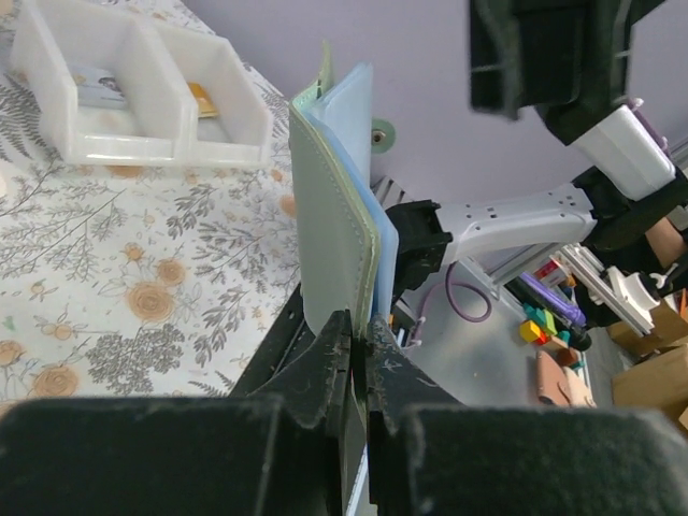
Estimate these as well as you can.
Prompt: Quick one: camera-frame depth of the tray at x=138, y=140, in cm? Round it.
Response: 47 cm.

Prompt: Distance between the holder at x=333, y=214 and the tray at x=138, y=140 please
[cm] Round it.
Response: 41 cm.

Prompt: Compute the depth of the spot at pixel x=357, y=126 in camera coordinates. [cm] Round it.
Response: 18 cm.

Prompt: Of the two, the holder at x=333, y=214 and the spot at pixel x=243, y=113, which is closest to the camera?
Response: The holder at x=333, y=214.

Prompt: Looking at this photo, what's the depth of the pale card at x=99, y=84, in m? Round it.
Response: 0.53 m.

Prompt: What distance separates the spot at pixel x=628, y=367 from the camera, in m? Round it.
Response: 3.42 m.

